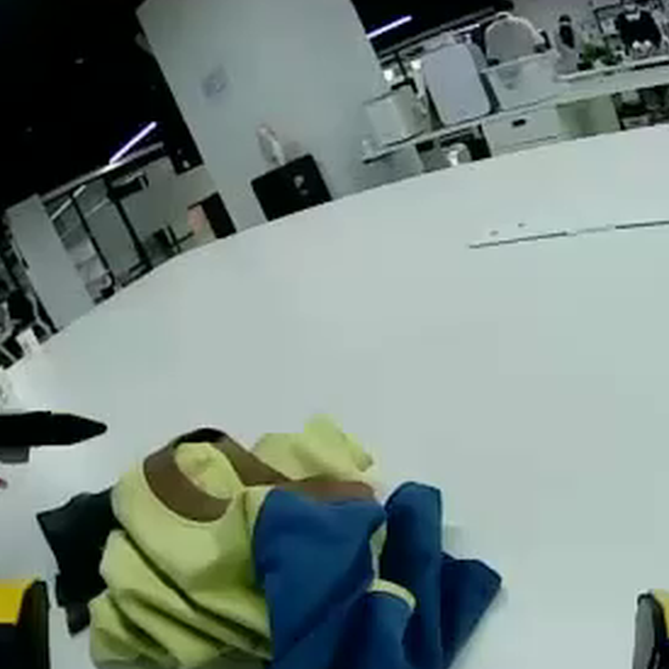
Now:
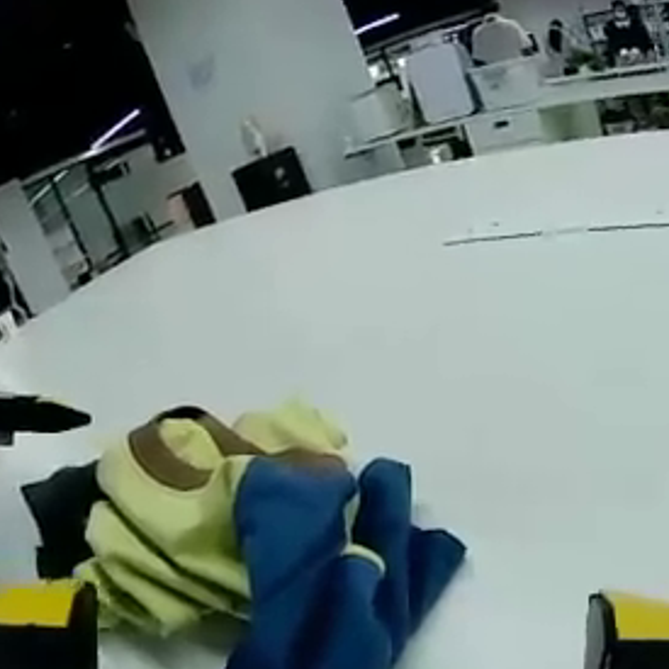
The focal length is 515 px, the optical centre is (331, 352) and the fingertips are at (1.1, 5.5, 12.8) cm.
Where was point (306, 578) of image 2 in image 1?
[331, 618]
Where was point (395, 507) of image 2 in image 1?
[425, 535]
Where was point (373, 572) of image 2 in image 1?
[402, 609]
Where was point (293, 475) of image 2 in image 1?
[317, 505]
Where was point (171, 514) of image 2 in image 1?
[187, 547]
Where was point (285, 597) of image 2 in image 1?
[309, 638]
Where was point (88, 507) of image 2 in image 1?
[104, 536]
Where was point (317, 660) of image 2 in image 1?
out of view
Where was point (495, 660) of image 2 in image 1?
out of view
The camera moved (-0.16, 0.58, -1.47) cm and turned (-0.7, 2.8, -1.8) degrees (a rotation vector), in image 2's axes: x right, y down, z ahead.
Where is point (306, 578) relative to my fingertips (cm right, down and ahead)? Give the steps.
Same point in image 1: (331, 618)
Lens distortion: too large to triangulate
Depth by eye ≈ 16.0 cm
Right of the camera ≈ -0.8 cm
Down from the camera ≈ 7.5 cm
Offset = (right, down, depth) - fingertips = (-0.8, 7.5, 16.0) - (1.1, 5.5, 12.8) = (-1.9, 2.0, 3.2) cm
Would closing now pinch that exact spot? no
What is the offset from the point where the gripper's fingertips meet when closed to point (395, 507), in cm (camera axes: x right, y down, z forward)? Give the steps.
Same point in image 1: (425, 535)
Lens distortion: too large to triangulate
Depth by eye ≈ 22.2 cm
Right of the camera ≈ 2.8 cm
Down from the camera ≈ 6.9 cm
Offset = (right, down, depth) - fingertips = (2.8, 6.9, 22.2) - (1.1, 5.5, 12.8) = (1.7, 1.4, 9.4) cm
Would closing now pinch that exact spot? no
